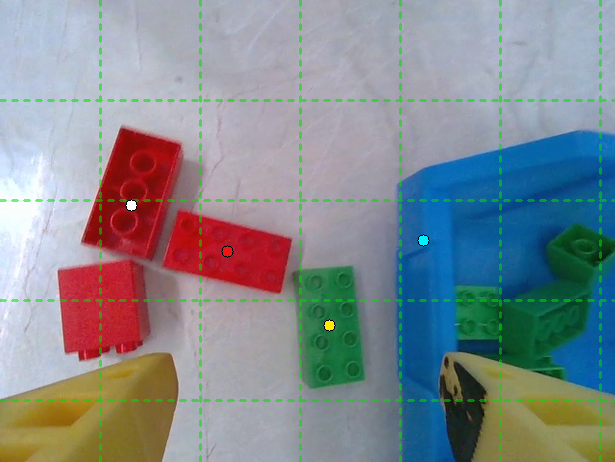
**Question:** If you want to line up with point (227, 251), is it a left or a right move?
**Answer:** left

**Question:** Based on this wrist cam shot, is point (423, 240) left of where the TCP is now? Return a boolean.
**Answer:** false

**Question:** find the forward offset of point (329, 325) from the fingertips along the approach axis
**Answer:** about 0.096 meters

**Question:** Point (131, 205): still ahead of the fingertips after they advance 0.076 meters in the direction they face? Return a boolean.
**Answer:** true

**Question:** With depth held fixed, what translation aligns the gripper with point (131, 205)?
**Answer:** 0.089 meters to the left; 0.000 meters up

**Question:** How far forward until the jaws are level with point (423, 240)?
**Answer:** about 0.104 meters

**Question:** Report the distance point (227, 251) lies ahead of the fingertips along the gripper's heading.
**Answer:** about 0.107 meters

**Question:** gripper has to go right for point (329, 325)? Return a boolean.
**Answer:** true

